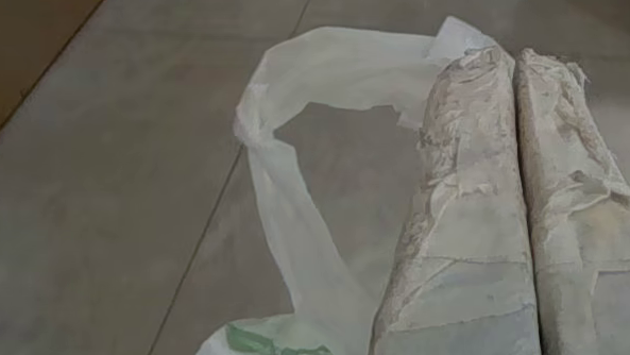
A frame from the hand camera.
From the camera, how far is the spot at pixel <33, 47>, in inches? -> 48.3 inches
How long would a straight line from the spot at pixel <33, 47> to the spot at pixel <341, 145> be, in inches? -> 22.0 inches
Give me the range from the camera to the spot at pixel <318, 179>. Give it in inches. -> 39.3 inches
camera to the spot at pixel <19, 208> distance pls
Give it in inches. -> 42.0 inches
